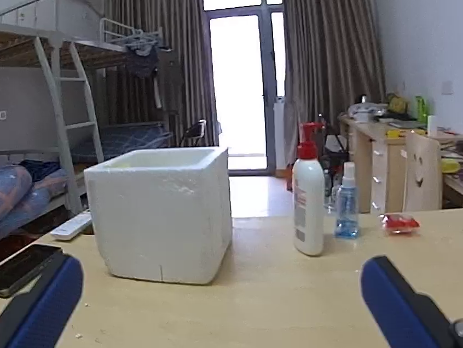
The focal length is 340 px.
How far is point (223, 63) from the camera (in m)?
3.839
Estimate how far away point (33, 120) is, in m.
2.841
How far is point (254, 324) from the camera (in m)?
0.332
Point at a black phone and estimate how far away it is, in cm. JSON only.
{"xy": [19, 269], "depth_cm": 43.1}
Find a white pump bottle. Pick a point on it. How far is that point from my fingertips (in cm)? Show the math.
Where the fingertips would meet: at (224, 253), depth ≈ 12.9 cm
White pump bottle: at (308, 192), depth ≈ 45.8 cm
Ahead = object depth - fingertip depth = 45.8 - 12.9 = 32.9 cm
Right of the fingertips ≈ 12.1 cm
Down from the fingertips ≈ 0.7 cm
Straight-line distance = √(ahead² + right² + down²) = √(32.9² + 12.1² + 0.7²) = 35.1 cm
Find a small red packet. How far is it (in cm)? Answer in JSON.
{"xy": [402, 222], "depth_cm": 49.5}
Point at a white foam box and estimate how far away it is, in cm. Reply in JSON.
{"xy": [162, 211], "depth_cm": 40.5}
